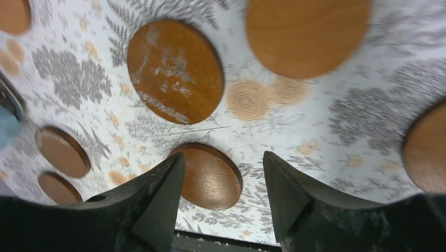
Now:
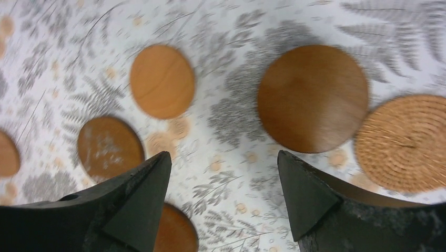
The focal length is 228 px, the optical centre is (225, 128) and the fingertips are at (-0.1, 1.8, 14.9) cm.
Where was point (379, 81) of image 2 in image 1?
out of view
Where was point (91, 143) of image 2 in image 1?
[153, 53]
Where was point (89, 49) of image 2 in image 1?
out of view
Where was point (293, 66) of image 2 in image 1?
out of view
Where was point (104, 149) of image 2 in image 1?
[170, 70]
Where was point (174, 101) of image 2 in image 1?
[307, 60]
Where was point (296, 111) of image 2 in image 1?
out of view
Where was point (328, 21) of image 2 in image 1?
out of view
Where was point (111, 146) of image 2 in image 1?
[181, 71]
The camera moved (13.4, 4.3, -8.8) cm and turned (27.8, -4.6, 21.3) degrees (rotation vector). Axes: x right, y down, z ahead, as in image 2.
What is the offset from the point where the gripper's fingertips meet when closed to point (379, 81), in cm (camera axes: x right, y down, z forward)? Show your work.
In image 1: out of view, so can't triangulate
Depth by eye ≈ 21.7 cm
Right of the camera ≈ 14.9 cm
Down from the camera ≈ -4.6 cm
From the fingertips = (right, down, depth) − fingertips = (14.9, -4.6, 21.7) − (-0.1, 1.8, 14.9) = (15.0, -6.4, 6.8) cm
If I closed now, would that point be between the fingertips? no
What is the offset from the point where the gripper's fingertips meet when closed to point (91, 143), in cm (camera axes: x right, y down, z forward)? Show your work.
In image 1: (153, 53)
Lens distortion: small
Without the rotation = (153, 53) rotated by (-27.8, 4.6, -21.3) degrees = (172, 191)
Shift in x = 172 − 91 = 81 px
Pixels from centre = 172 − 225 = -53 px
Depth = (focal length × move right − pixels from centre × move ahead) / shift = (228 × 13.4 − (-53) × (-8.8)) / 81 = (3055.2 − 466.4) / 81 = 2588.8 / 81 = 32.0 cm
Right of the camera = (x − centre x) × depth / focal length = (91 − 225) × 32.0 / 228 = -18.8 cm
Down from the camera = (y − centre y) × depth / focal length = (143 − 128) × 32.0 / 228 = 2.1 cm
From the fingertips = (right, down, depth) − fingertips = (-18.8, 2.1, 32.0) − (-0.1, 1.8, 14.9) = (-18.7, 0.3, 17.1) cm
If I closed now, would that point be between the fingertips? no
